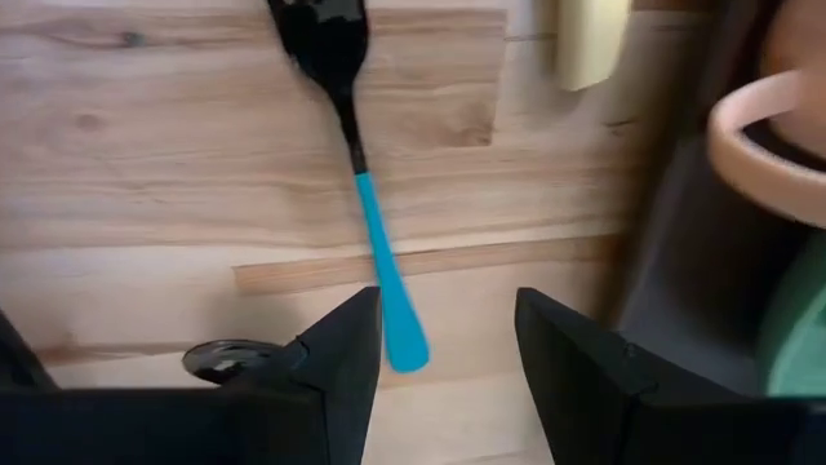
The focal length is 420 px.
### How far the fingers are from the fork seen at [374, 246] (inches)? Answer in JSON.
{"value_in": 2.5}

